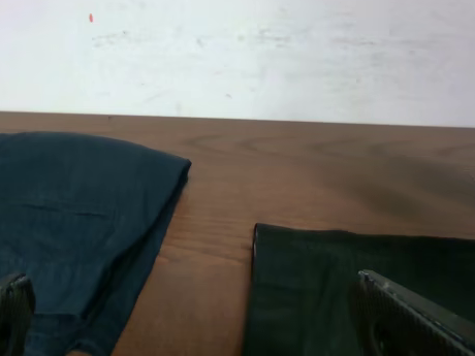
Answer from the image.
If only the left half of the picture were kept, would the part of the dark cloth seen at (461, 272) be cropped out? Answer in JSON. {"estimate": "yes"}
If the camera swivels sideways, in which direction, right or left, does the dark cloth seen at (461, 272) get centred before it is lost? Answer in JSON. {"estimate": "right"}
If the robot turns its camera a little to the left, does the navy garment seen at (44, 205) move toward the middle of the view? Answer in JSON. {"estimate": "yes"}
